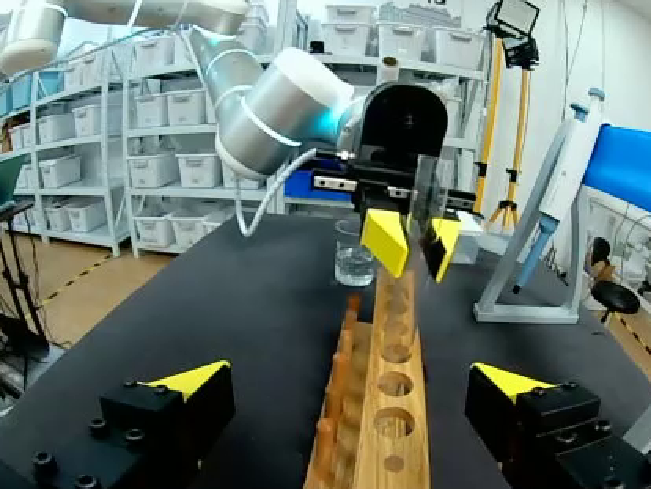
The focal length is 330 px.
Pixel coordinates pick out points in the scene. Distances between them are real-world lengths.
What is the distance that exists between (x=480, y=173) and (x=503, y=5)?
95.1 centimetres

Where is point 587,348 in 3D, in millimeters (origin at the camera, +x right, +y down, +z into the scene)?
(333, 133, 312)

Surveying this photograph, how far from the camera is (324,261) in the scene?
1.828 ft

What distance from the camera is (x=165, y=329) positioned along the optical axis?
0.356m

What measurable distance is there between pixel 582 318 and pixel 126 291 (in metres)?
2.226

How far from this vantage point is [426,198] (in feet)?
0.558

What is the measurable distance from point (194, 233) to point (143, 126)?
2.901 ft

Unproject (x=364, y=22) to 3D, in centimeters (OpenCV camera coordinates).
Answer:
(19.9, -130.8, 163.1)

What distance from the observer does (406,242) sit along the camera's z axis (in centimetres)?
18.1

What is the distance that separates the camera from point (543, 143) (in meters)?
2.041

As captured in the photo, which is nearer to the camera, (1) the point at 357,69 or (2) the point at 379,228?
(2) the point at 379,228

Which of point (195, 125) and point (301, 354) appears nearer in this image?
point (301, 354)

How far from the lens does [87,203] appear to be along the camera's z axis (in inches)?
97.27

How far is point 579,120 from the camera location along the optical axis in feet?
0.755

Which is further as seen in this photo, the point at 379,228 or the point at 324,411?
the point at 324,411

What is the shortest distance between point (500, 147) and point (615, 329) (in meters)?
1.549

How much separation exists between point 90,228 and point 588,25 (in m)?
4.629

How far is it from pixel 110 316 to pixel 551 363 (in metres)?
0.547

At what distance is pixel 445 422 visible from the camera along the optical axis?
242 millimetres

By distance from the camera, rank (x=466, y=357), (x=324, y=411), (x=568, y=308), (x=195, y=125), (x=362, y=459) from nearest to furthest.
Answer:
(x=362, y=459) < (x=324, y=411) < (x=466, y=357) < (x=568, y=308) < (x=195, y=125)

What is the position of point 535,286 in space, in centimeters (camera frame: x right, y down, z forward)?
(35.3, 7.1, 47.6)

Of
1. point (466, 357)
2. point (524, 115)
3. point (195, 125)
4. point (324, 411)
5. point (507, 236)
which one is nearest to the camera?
point (324, 411)

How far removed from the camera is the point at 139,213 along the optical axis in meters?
2.310
